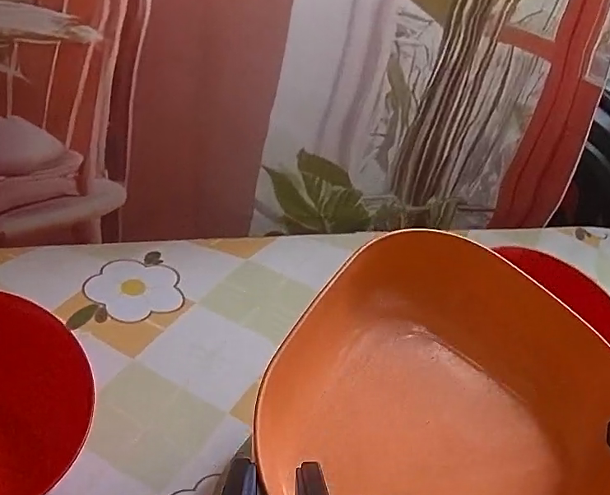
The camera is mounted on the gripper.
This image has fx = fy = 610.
Operator: Distance, the orange deep plate located at (449, 398) to pixel (556, 75) (millimeters)?
Robot: Roughly 483 millimetres in a straight line.
Operator: Does the camera see pixel (66, 64) at a greater distance than pixel (604, 235)? Yes or no?
Robot: no
Operator: What's the distance from my viewpoint to the orange deep plate located at (449, 398) (millimeters)?
Robot: 215 millimetres.
Operator: At what distance from the camera does pixel (231, 287) appear (millimeters)?
Robot: I'd estimate 361 millimetres.
Operator: Could you tell me how far apart pixel (604, 235) and the printed backdrop located at (202, 20) really are (millimeters)?
Robot: ~401 millimetres
Operator: What is the Euclidean distance between pixel (231, 287) and pixel (213, 129) (millimeters)?
Robot: That's roughly 167 millimetres.
